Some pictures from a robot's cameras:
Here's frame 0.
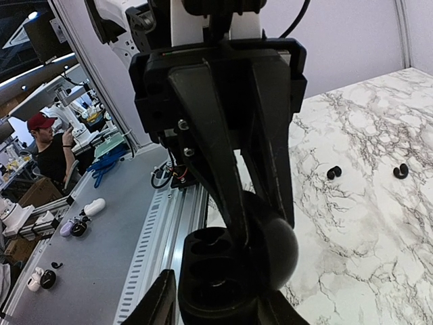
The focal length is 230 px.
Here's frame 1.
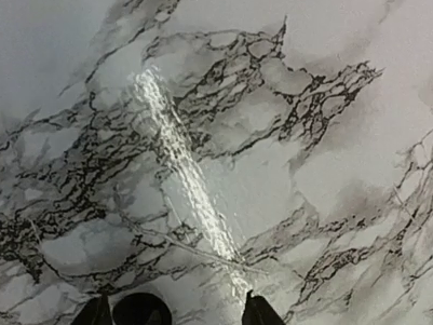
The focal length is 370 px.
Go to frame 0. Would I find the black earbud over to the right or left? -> Right.
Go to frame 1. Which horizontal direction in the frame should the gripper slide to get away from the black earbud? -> Right.
